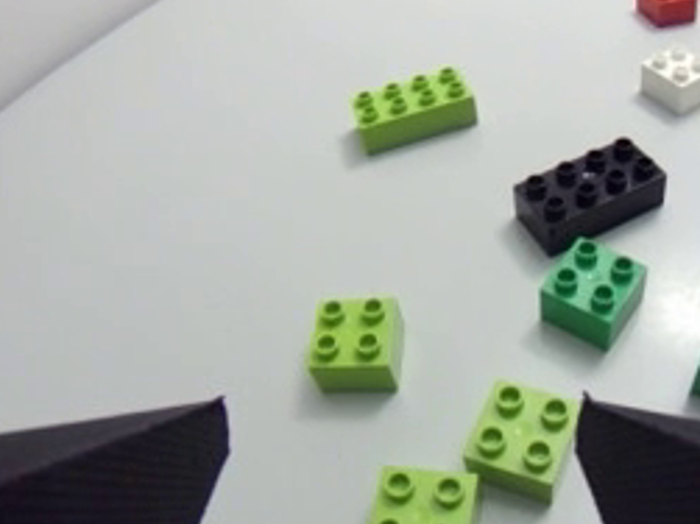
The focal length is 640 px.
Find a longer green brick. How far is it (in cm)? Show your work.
Location: (405, 112)
Edges: (359, 125), (469, 93)
Size in pixels = sqrt((469 - 359)^2 + (125 - 93)^2) = 115 px
Physical size: about 6.1 cm
Depth = focal length * physical size / size in pixels = 640 * 6.1 / 115 = 33.9 cm
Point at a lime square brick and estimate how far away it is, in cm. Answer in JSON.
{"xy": [517, 450], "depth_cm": 19.2}
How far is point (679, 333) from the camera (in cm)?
22.9
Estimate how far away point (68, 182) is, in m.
0.39
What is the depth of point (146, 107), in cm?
43.6
